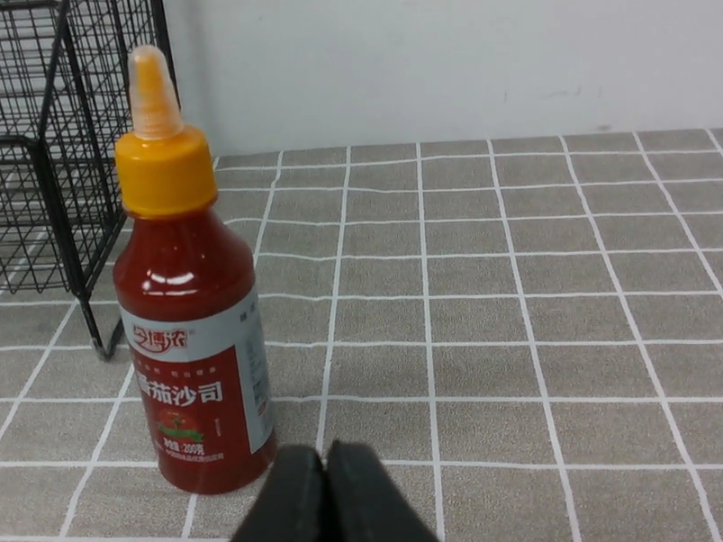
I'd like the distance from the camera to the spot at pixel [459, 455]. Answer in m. 0.336 m
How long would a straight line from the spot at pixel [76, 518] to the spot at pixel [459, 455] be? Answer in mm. 157 mm
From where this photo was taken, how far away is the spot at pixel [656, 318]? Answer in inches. 16.0 in
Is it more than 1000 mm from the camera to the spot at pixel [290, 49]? no
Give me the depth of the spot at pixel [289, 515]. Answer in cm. 9.2 cm
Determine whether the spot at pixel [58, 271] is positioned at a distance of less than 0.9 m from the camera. yes
